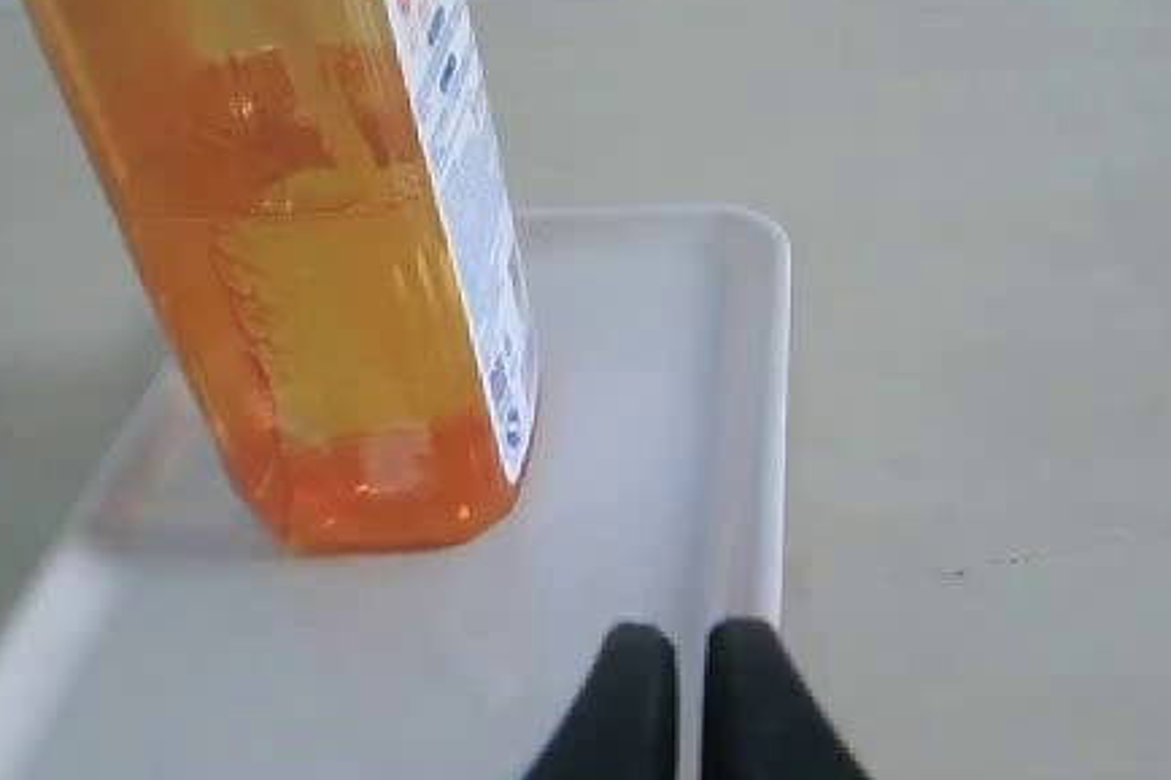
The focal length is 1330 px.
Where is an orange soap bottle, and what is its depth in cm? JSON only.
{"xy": [287, 174], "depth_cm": 28.9}
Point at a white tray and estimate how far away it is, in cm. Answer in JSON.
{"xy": [249, 713], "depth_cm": 32.5}
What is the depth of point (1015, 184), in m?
0.484
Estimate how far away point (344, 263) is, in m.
0.303
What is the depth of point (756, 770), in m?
0.088
